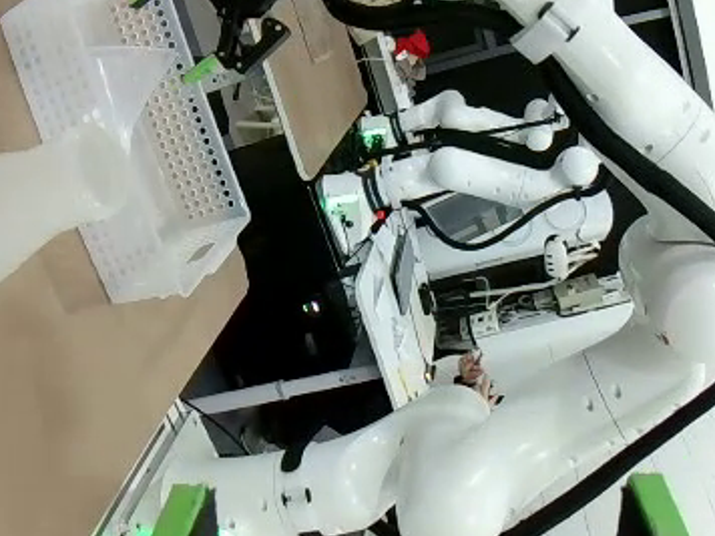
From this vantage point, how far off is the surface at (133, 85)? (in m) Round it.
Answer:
About 0.71 m.
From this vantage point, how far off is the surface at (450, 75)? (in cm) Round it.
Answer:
It's 429 cm away.
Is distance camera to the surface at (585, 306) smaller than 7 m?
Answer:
Yes.
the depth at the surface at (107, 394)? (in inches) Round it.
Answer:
The surface at (107, 394) sits about 22 in away.
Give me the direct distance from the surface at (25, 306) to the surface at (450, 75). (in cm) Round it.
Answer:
Best guess: 406 cm.
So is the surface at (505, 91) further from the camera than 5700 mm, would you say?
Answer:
No.
